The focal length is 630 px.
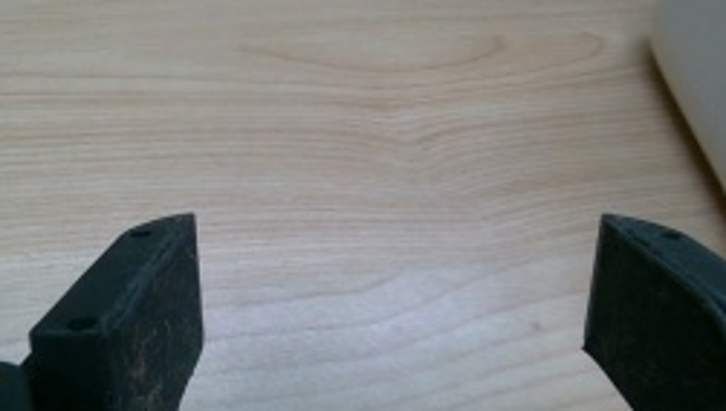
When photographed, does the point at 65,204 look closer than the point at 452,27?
Yes

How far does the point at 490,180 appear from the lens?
7.97 inches

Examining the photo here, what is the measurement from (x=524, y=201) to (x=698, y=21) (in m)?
0.083

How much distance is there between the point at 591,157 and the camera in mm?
215

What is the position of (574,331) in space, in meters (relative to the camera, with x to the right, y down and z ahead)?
(0.058, 0.035, 0.176)

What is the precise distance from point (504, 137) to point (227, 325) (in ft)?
0.369

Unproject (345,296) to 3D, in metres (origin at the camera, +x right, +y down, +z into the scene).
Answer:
(-0.005, 0.025, 0.171)

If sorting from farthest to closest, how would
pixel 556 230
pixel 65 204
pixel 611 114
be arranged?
pixel 611 114
pixel 556 230
pixel 65 204

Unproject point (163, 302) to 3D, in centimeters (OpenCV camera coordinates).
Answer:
(-2.6, 1.3, 8.2)

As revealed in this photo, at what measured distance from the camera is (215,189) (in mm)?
184

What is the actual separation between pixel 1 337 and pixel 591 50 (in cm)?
22.3

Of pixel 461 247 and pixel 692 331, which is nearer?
pixel 692 331

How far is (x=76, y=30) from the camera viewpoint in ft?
0.699

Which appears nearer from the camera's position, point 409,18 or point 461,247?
point 461,247

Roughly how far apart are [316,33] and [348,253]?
92 mm

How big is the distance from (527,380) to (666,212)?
81 millimetres

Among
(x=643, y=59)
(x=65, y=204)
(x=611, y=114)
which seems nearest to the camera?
(x=65, y=204)

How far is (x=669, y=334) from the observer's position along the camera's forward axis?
83mm

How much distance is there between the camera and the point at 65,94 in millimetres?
196

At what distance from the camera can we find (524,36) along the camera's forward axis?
0.247 meters

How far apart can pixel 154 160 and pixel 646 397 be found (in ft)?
0.485

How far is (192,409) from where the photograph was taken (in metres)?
0.147

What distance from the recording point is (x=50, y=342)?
6.5 centimetres
